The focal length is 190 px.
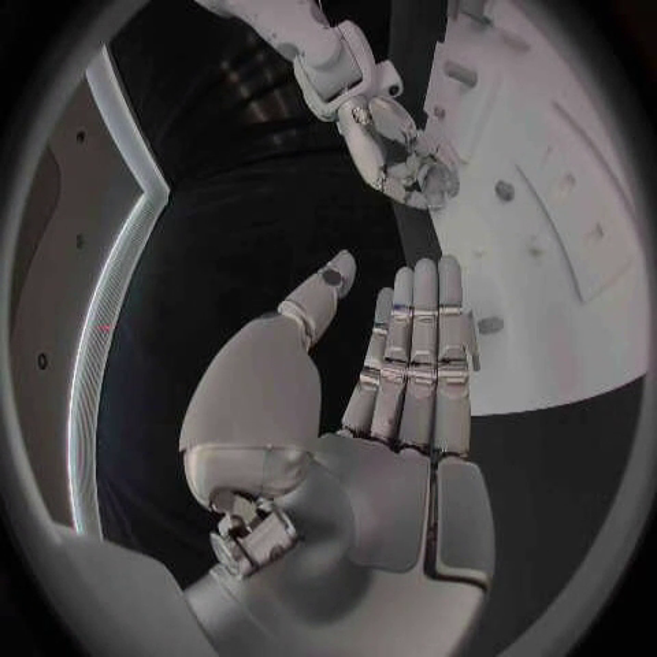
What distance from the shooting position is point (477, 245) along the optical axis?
19.3 centimetres

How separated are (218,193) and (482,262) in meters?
1.613

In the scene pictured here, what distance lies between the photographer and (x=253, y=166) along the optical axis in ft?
4.062

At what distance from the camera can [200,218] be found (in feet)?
3.388

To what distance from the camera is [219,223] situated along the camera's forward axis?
986mm

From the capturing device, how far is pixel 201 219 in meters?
1.023

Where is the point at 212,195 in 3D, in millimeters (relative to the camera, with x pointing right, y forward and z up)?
(-931, 1134, 835)

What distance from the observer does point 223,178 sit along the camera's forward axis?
3.990 ft

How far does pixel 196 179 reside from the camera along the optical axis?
1.230m

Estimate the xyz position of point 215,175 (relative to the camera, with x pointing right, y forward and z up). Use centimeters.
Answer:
(-104.1, 125.5, 109.3)

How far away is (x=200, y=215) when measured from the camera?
1.045 m

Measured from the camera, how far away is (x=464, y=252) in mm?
220

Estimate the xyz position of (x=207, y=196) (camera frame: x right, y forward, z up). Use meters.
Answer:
(-0.987, 1.135, 0.838)
